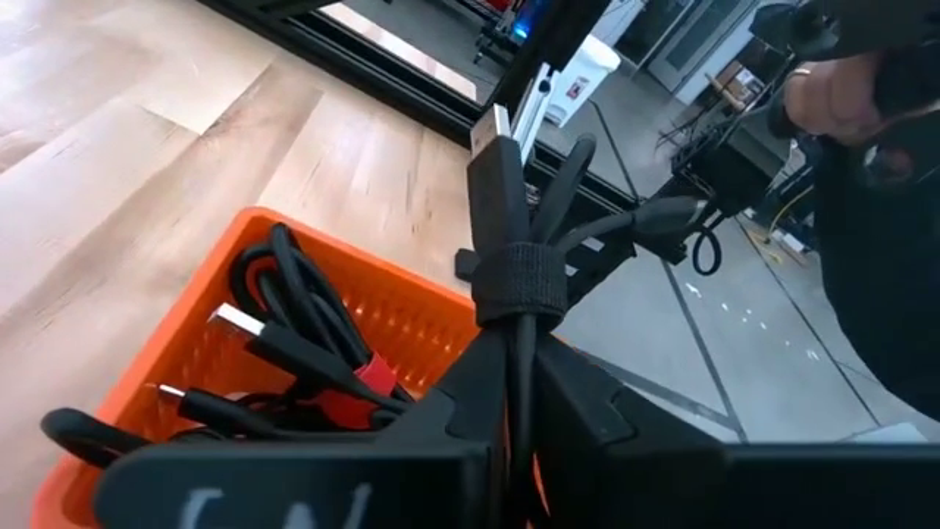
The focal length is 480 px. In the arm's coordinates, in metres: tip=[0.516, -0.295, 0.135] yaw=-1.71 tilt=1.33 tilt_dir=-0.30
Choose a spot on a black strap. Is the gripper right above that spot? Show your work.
Black strap: at (513, 279)
Spot straight below the gripper: (517, 351)
Error right in the image ~ -0.012 m
Error up in the image ~ 0.004 m
Image right, in the arm's axes = (cos(yaw), sin(yaw)) = (cos(-1.71), sin(-1.71)) = (-0.139, -0.990)
Image up, in the arm's axes = (-sin(yaw), cos(yaw)) = (0.990, -0.139)
Move = error right * image right + error up * image up = -0.012 * (-0.139, -0.990) + 0.004 * (0.990, -0.139) = (0.006, 0.011) m
Goal = tip + move = (0.516, -0.295) + (0.006, 0.011) = (0.522, -0.284) m
Length of the move = sqrt(0.006**2 + 0.011**2) = 0.013 m
Lined up (within 0.02 m)? 0.013 < 0.02, so yes
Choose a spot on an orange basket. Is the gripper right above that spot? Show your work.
Orange basket: at (391, 300)
Spot straight below the gripper: (517, 351)
Error right in the image ~ -0.011 m
Error up in the image ~ 0.072 m
Image right, in the arm's axes = (cos(yaw), sin(yaw)) = (cos(-1.71), sin(-1.71)) = (-0.139, -0.990)
Image up, in the arm's axes = (-sin(yaw), cos(yaw)) = (0.990, -0.139)
Move = error right * image right + error up * image up = -0.011 * (-0.139, -0.990) + 0.072 * (0.990, -0.139) = (0.073, 0.001) m
Goal = tip + move = (0.516, -0.295) + (0.073, 0.001) = (0.589, -0.294) m
Length of the move = sqrt(0.073**2 + 0.001**2) = 0.073 m
Lined up (within 0.02 m)? 0.073 >= 0.02, so no
